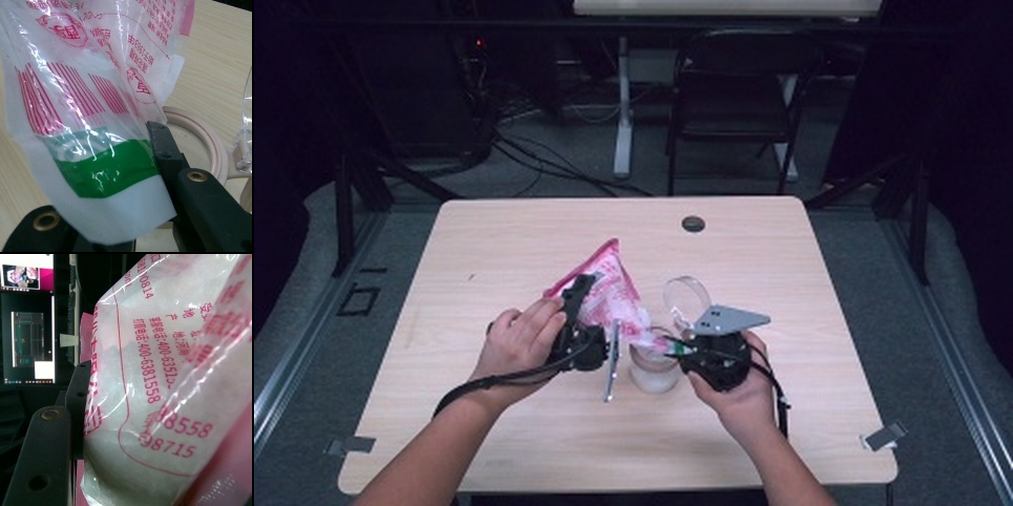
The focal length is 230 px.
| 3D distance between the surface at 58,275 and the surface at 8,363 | 0.87 m. |
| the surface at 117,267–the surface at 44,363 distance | 1.04 m. |
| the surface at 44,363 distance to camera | 1.95 m. |
